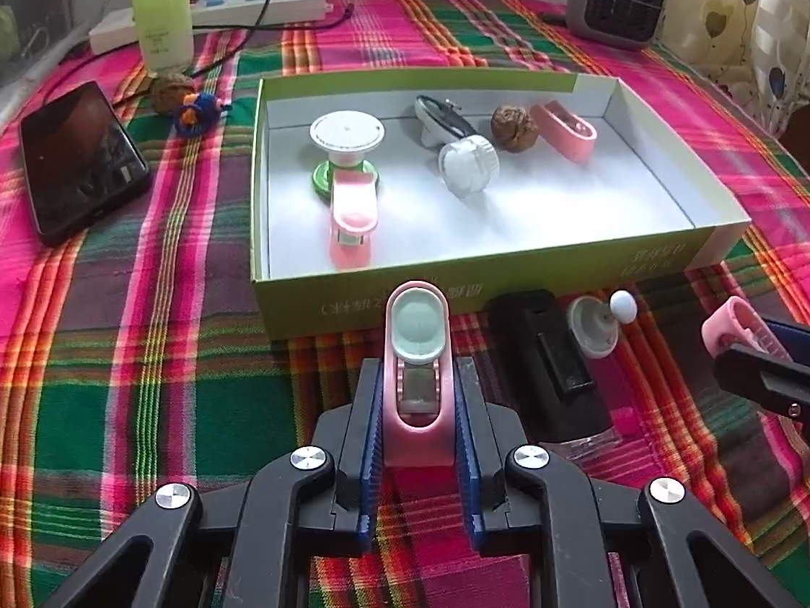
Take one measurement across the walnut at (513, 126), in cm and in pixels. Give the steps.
True size ~ 2.7 cm
Opposite edges: (508, 105), (520, 152)
Size in pixels = sqrt((520 - 508)**2 + (152 - 105)**2) = 49 px
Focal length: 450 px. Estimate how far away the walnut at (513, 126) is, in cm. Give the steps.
Depth = focal length * true size / size in pixels = 450 * 2.7 / 49 = 24.8 cm
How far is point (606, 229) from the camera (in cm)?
21.9
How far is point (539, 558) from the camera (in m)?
0.058
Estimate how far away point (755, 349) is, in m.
0.126
